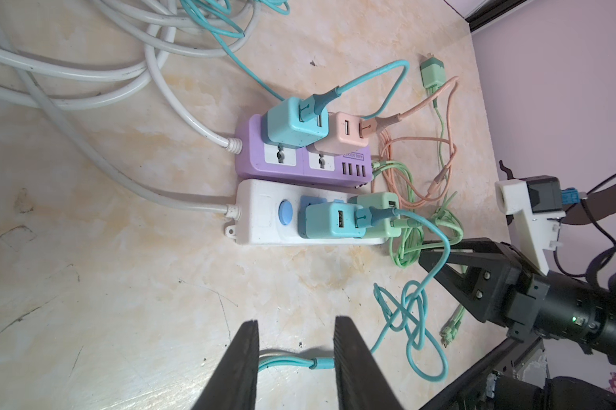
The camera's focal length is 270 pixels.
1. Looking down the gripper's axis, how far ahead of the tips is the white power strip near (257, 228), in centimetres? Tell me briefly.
Approximately 11.8 cm.
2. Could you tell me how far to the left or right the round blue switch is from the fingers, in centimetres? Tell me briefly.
About 0.4 cm to the left, I think.
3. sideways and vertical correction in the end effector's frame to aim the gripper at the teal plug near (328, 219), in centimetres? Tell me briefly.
Go 2.9 cm to the right and 2.8 cm down.
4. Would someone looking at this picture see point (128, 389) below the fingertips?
Yes.
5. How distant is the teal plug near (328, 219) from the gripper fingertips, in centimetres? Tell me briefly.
11.9 cm from the fingertips.
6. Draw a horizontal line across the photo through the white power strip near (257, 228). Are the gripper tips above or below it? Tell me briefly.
In the photo, the gripper tips are below the white power strip near (257, 228).
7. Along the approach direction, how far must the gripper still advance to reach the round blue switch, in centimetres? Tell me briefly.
Roughly 13.9 cm.
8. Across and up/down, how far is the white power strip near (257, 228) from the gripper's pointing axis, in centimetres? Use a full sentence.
The gripper should go 2.8 cm to the left and 4.1 cm down.
